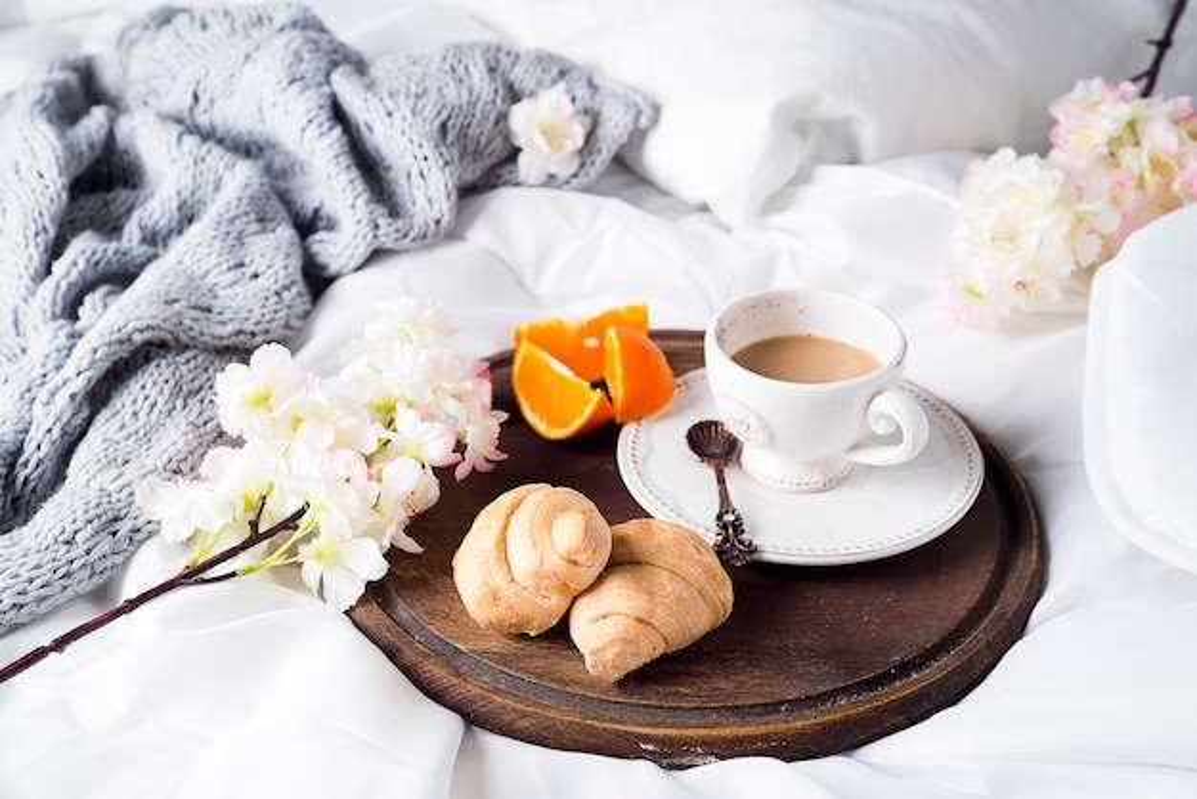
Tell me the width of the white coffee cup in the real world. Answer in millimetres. Side to side, the width of the white coffee cup is about 94 millimetres.
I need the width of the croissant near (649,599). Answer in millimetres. The span of the croissant near (649,599) from edge to edge is 68 millimetres.
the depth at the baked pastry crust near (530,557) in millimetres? From the lens, the baked pastry crust near (530,557) is about 731 millimetres away.
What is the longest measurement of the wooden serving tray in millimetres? Based on the photo, the length of the wooden serving tray is estimated at 275 millimetres.
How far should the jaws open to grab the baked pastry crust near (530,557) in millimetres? Width-wise, the baked pastry crust near (530,557) comes in at 68 millimetres.
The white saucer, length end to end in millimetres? Measured along its longest side, the white saucer is about 161 millimetres.
